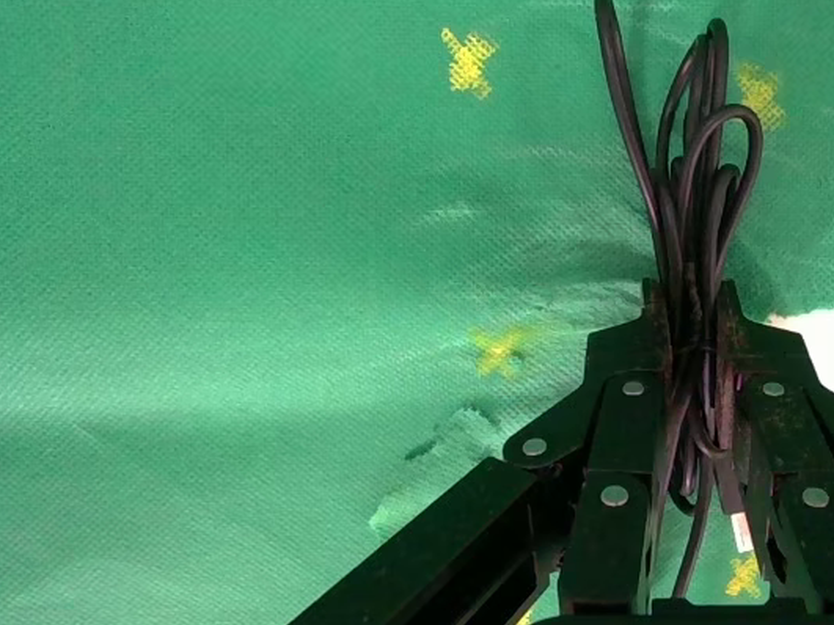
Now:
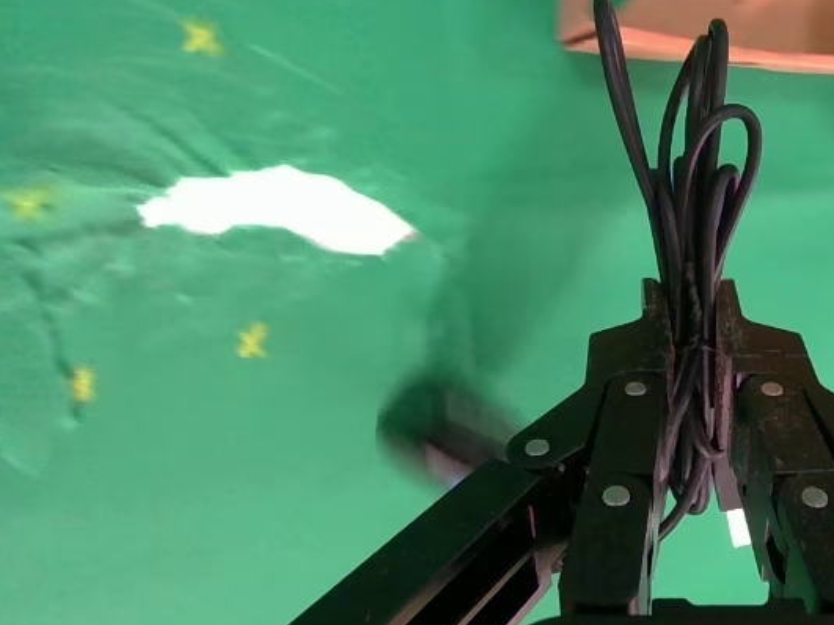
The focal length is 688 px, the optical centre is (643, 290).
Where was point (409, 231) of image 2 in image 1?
out of view
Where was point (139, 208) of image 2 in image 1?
hidden
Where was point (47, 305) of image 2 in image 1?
hidden
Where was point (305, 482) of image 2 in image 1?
out of view
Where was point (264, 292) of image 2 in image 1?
hidden
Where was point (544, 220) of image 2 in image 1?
out of view
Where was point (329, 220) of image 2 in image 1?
out of view
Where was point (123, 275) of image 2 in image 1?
hidden
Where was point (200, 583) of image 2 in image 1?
out of view
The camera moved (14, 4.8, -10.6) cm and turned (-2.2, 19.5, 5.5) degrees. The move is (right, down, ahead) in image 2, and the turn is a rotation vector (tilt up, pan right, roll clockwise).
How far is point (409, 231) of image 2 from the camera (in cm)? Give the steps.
Match in image 1: out of view, so can't triangulate
Depth ≈ 31.2 cm
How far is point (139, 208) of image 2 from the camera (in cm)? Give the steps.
Match in image 1: hidden, so can't triangulate
Depth ≈ 26.8 cm
